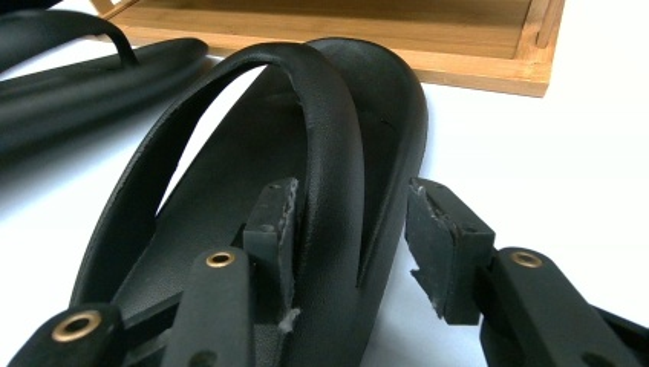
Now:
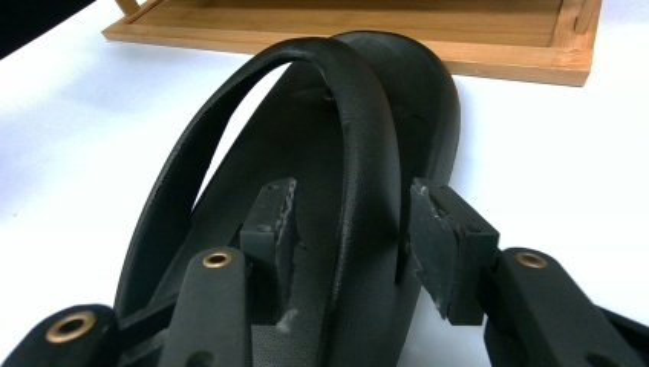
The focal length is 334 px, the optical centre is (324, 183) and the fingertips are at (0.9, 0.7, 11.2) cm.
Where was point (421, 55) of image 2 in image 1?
[392, 63]
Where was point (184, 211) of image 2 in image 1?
[148, 214]
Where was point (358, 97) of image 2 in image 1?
[324, 101]
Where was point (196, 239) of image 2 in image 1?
[160, 243]
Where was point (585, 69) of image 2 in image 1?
[545, 81]
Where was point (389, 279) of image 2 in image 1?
[351, 283]
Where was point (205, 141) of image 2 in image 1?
[172, 143]
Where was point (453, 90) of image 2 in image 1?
[422, 98]
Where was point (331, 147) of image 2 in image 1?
[300, 151]
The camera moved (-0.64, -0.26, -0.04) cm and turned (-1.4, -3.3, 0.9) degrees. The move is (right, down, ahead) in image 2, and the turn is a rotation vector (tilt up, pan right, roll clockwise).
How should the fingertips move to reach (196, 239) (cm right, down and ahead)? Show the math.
Same point in image 1: (160, 243)
Lens distortion: small, but the parallax is too slight for a reliable depth
Depth by eye ~ 16.8 cm
Right of the camera = (x - centre x) * depth / focal length = (196 - 324) * 16.8 / 334 = -6.4 cm
Down from the camera = (y - centre y) * depth / focal length = (239 - 183) * 16.8 / 334 = 2.8 cm
From the fingertips = (right, down, depth) - fingertips = (-6.4, 2.8, 16.8) - (0.9, 0.7, 11.2) = (-7.3, 2.1, 5.6) cm
Between the fingers? no
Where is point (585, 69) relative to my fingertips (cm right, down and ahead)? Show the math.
Same point in image 1: (545, 81)
Lens distortion: small, but the parallax is too slight for a reliable depth
Depth by eye ~ 16.9 cm
Right of the camera ~ 13.4 cm
Down from the camera ~ -5.8 cm
From the fingertips = (right, down, depth) - fingertips = (13.4, -5.8, 16.9) - (0.9, 0.7, 11.2) = (12.5, -6.5, 5.7) cm
Between the fingers? no
